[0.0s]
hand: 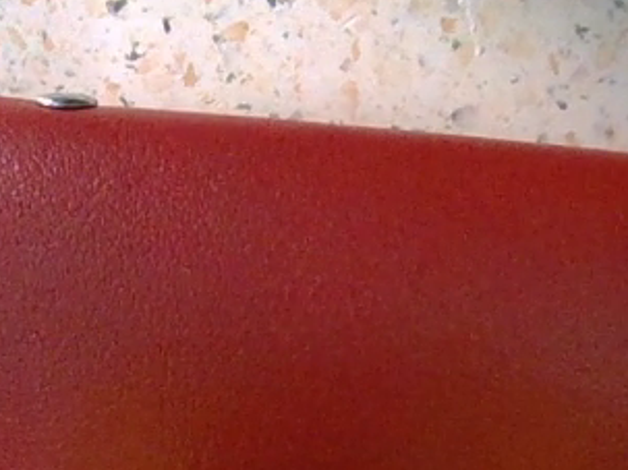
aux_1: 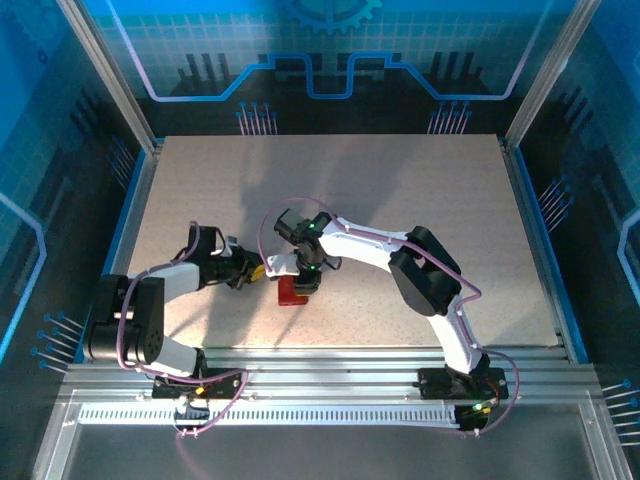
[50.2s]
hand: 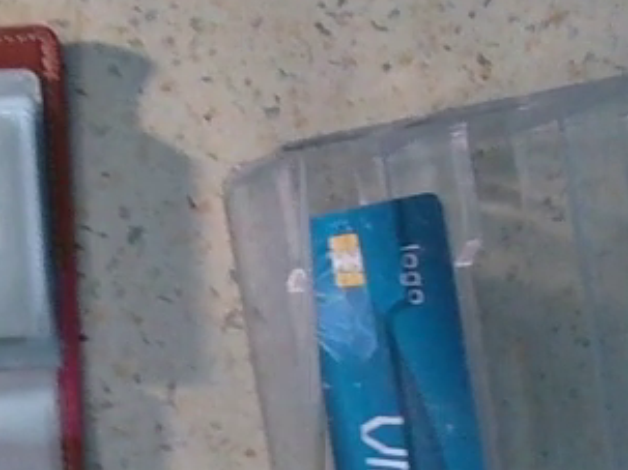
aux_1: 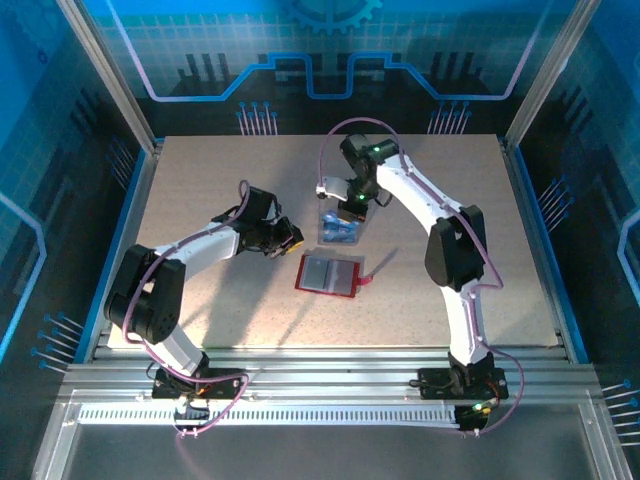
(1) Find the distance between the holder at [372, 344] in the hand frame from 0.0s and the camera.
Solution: 8.4 centimeters
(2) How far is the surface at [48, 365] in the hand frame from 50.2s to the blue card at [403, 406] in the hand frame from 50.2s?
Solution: 8.8 centimeters
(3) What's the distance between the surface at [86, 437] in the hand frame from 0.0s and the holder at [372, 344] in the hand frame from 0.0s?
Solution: 3.3 centimeters
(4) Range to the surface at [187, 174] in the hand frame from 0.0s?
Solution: 8.5 centimeters
